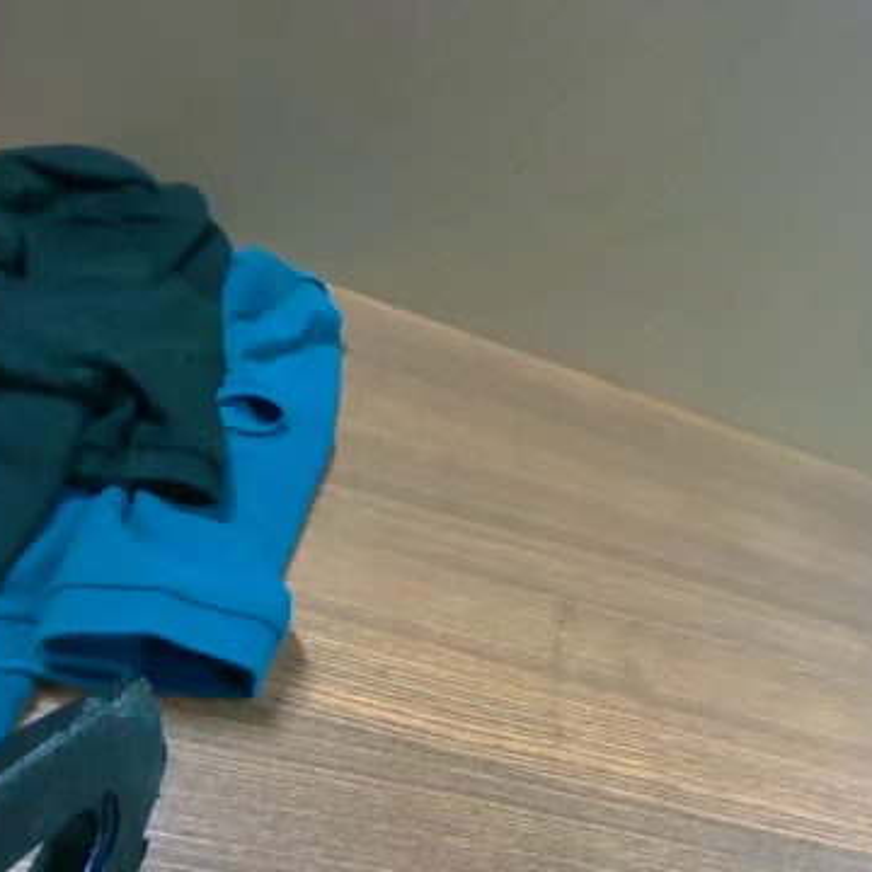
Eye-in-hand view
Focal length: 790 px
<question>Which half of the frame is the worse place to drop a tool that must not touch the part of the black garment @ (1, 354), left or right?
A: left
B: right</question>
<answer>A</answer>
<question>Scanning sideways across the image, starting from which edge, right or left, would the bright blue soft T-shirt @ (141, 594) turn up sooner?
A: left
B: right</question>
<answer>A</answer>
